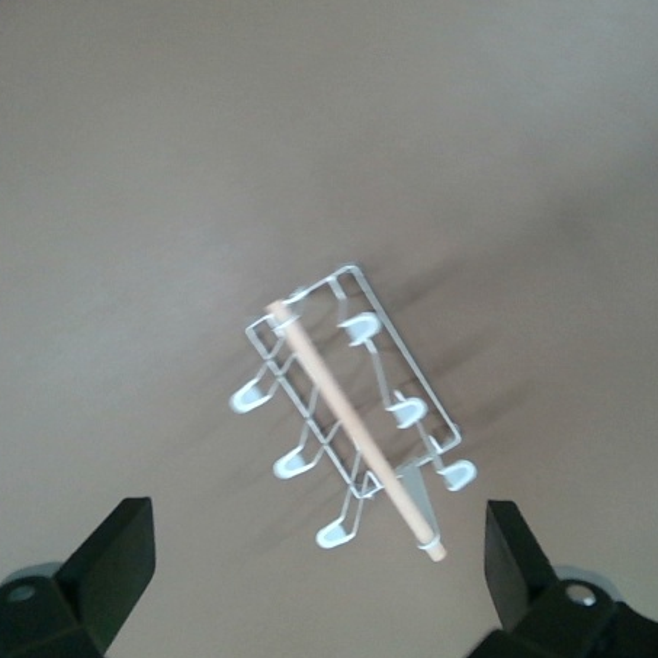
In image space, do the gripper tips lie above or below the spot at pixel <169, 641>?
above

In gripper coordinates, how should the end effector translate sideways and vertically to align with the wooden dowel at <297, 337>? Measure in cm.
left by 3.4 cm and up by 2.7 cm

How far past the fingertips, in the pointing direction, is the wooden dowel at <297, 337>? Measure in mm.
267 mm

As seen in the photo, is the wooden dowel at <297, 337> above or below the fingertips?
above

